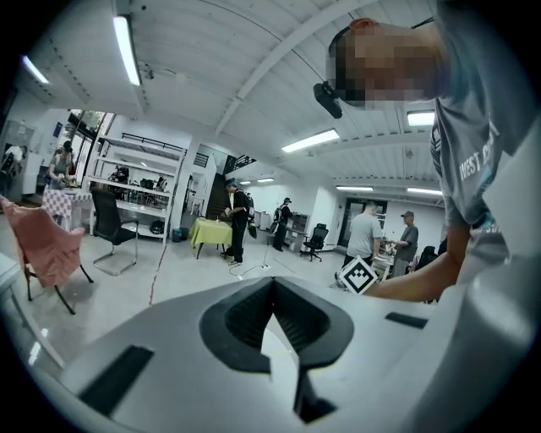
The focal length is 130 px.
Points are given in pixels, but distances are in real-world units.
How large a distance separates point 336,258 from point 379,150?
127.83 inches

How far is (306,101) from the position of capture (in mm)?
1359

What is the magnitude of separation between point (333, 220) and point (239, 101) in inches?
171.66

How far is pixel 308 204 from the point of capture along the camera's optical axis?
3.81 metres

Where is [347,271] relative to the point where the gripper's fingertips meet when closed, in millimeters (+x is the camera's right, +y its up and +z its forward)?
(149, -63, 124)

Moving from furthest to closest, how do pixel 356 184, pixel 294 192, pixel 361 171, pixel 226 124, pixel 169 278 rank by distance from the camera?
pixel 294 192 → pixel 356 184 → pixel 361 171 → pixel 226 124 → pixel 169 278

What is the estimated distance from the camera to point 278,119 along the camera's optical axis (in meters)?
1.86

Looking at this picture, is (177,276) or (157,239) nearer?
(177,276)

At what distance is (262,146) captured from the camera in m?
2.96

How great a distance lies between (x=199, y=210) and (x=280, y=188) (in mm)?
3206

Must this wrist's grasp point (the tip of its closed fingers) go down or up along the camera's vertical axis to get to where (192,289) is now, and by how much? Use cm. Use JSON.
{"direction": "down", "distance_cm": 75.7}

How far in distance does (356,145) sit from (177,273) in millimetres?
3308

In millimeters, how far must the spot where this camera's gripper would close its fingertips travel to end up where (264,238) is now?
4031

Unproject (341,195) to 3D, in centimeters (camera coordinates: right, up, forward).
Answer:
(257.4, 78.4, 442.8)

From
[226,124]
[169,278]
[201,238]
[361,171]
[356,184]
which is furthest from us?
[356,184]

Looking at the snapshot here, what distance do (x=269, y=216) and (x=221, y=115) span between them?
3.59m

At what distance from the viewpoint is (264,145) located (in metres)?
2.90

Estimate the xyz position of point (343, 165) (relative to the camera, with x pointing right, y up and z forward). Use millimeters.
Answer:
(1808, 1307, 2877)

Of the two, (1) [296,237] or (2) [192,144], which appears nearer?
(2) [192,144]

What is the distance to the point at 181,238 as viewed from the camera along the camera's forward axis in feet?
7.65

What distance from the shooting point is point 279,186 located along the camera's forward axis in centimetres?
472.6

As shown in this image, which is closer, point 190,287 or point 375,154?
point 190,287

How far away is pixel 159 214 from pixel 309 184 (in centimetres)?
387.5

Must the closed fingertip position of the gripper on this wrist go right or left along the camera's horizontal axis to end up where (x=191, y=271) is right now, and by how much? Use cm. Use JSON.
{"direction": "left", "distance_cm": 111.1}

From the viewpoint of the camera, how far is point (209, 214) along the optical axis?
4.65m

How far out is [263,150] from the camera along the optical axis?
3209mm

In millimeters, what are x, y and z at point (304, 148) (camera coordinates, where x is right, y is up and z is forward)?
(724, 1538, 2628)
